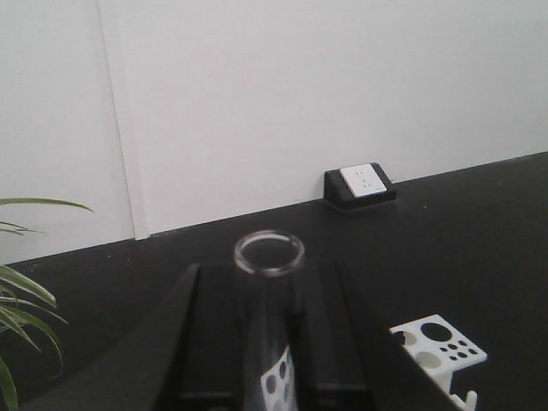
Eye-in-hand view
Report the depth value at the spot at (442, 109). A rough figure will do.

Approx. 44 inches

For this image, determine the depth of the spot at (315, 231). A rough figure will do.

Approx. 35 inches

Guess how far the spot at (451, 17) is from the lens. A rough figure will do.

Approx. 41 inches

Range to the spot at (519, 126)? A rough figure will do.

Approx. 50 inches

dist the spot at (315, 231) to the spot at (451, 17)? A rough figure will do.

Approx. 25 inches

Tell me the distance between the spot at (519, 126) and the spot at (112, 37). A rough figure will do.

Approx. 44 inches

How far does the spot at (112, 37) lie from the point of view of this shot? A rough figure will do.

Approx. 29 inches

